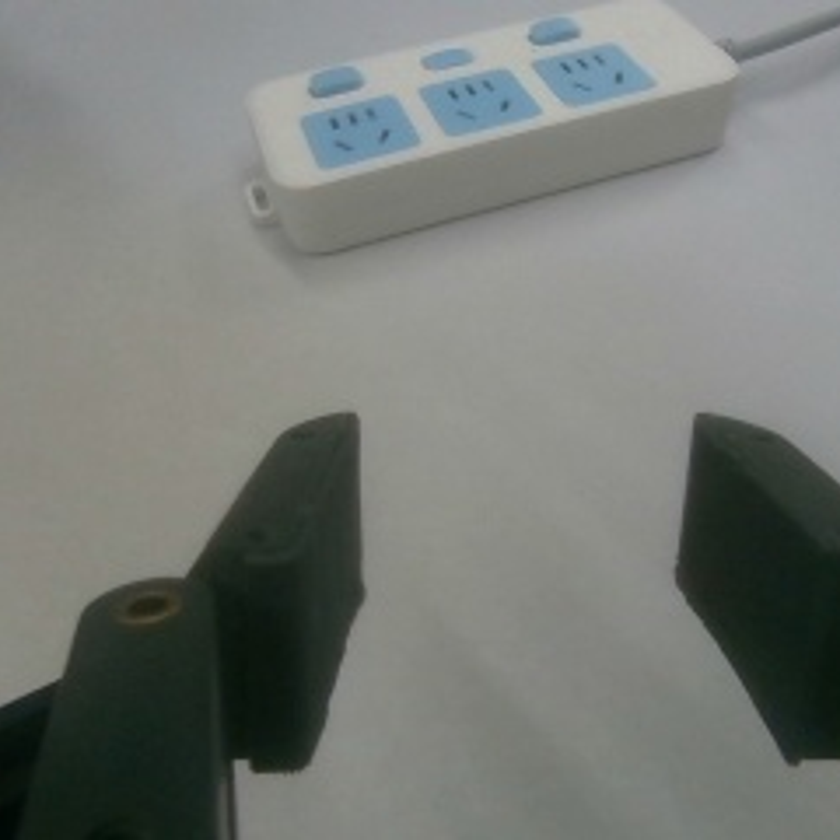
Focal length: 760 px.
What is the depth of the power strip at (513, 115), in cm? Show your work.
True span ≈ 16.5 cm
Endpoints: (267, 173), (734, 65)
Span in the image = √((734 − 267)² + (173 − 65)²) = 479 px
Distance = focal length × true span / span in the image = 760 × 16.5 / 479 = 26.2 cm
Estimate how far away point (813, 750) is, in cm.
7.5
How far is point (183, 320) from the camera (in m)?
0.243
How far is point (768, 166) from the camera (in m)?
0.276
